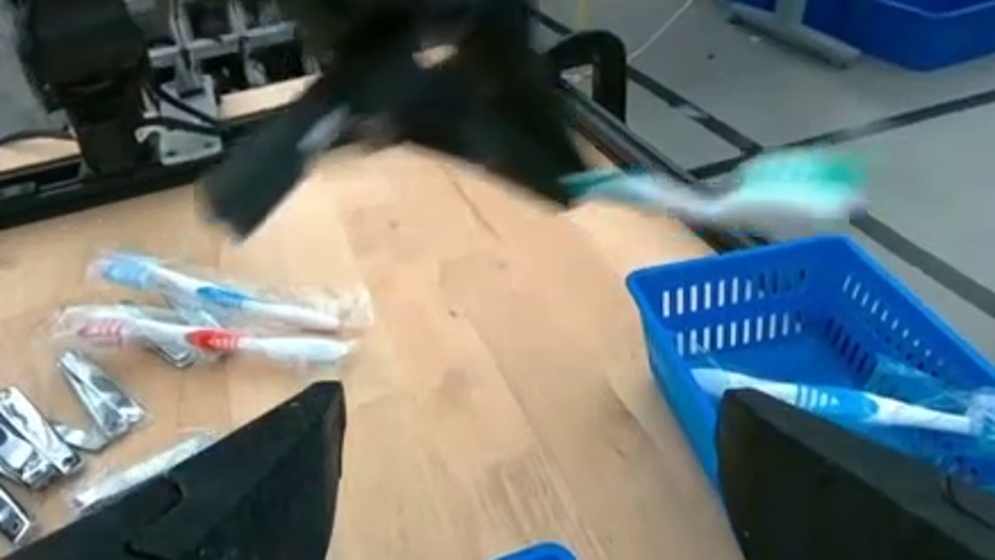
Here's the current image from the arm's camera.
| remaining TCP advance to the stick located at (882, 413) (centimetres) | 15.5 |
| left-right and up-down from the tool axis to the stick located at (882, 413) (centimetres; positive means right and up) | [+15.6, -9.1] |
